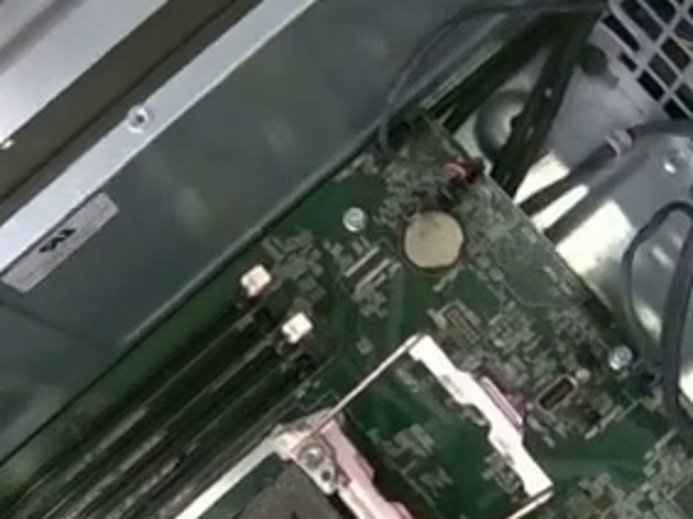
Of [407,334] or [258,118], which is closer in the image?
[258,118]

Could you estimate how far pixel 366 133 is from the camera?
1.101ft

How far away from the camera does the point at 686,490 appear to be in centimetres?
31.7

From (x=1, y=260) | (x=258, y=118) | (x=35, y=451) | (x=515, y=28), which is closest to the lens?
(x=1, y=260)

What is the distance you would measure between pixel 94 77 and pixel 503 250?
180mm

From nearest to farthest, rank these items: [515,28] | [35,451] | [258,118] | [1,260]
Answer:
[1,260] < [258,118] < [35,451] < [515,28]

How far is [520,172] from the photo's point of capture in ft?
1.150

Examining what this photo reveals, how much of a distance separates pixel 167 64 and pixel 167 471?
17.0cm

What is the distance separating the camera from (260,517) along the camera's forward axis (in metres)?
0.314

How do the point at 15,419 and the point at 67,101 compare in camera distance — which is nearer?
the point at 67,101

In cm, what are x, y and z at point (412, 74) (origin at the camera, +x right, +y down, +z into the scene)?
(2.2, -5.9, 33.0)

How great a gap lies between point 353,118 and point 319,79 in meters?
0.053

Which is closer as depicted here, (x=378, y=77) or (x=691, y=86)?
(x=378, y=77)

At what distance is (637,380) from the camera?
12.68 inches

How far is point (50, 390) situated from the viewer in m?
0.308

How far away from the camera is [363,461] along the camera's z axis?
0.309 m

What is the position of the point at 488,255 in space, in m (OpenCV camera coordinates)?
(0.048, -0.001, 0.335)

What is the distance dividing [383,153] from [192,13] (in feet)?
0.456

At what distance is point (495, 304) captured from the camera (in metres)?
0.331

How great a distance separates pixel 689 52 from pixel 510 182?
0.072 metres

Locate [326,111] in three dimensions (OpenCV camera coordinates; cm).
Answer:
(-0.6, -4.2, 29.0)

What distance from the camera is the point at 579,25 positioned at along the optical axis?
1.144 ft

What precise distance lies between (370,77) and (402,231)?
2.42 inches
